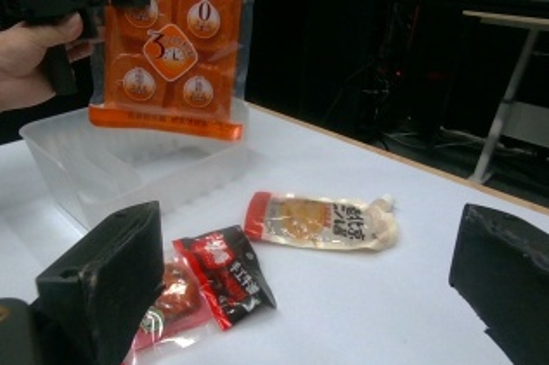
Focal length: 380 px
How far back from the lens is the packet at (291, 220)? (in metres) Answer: Depth: 0.40m.
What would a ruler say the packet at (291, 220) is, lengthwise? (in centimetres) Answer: About 16cm.
